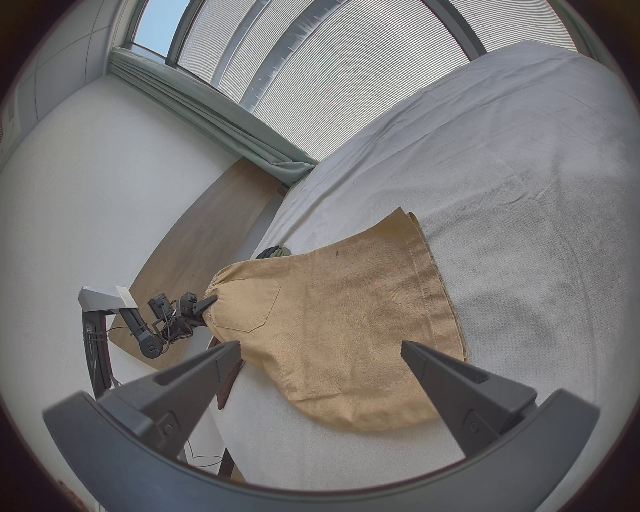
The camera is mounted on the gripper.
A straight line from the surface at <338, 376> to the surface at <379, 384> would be 5 cm long.
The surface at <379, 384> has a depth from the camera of 15 cm.
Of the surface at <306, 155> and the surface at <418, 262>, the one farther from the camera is the surface at <306, 155>.
